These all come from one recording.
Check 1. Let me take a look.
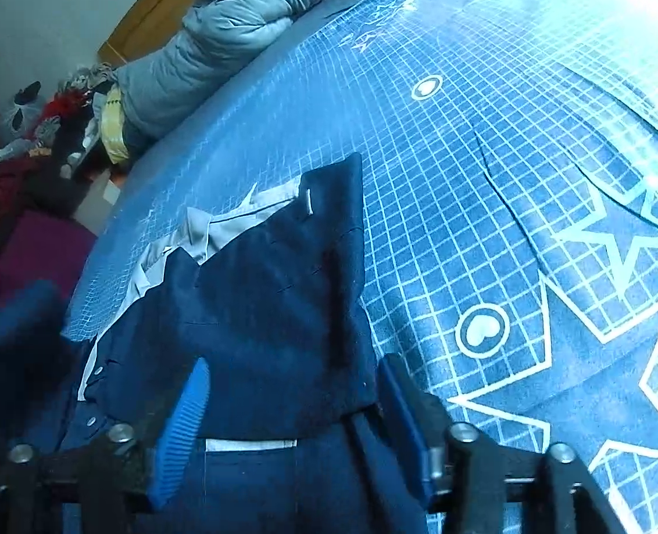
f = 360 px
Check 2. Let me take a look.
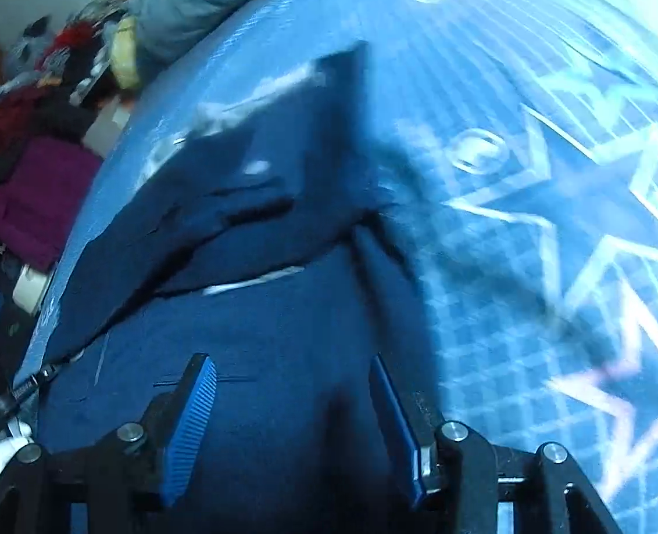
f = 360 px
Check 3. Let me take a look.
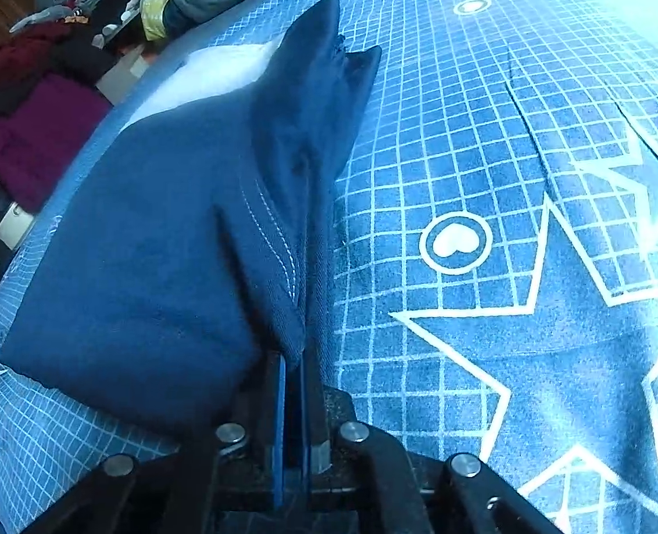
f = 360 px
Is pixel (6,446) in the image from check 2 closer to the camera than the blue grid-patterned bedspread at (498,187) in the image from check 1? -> no
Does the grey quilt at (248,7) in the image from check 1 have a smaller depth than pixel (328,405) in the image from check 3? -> no
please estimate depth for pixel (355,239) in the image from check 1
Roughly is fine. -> 9 inches
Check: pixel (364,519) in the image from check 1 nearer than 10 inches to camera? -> yes
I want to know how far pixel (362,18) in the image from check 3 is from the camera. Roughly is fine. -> 11 inches
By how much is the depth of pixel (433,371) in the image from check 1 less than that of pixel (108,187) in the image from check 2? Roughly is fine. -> 21 inches
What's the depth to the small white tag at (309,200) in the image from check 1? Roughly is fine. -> 11 inches
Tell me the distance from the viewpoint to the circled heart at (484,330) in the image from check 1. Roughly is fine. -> 6 inches
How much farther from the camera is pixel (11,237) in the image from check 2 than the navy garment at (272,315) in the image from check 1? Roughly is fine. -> 25 inches
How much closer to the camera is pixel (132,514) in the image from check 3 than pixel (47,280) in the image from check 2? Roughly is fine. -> 38 inches
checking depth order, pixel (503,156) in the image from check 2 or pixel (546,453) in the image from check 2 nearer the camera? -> pixel (546,453) in the image from check 2
